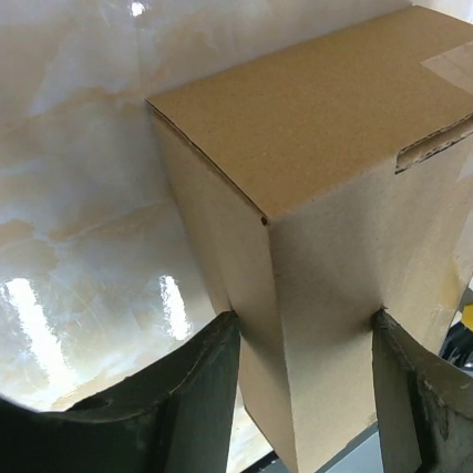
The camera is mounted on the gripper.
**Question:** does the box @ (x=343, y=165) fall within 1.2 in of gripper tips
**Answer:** No.

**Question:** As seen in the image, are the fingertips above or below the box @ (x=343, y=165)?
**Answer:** Below.

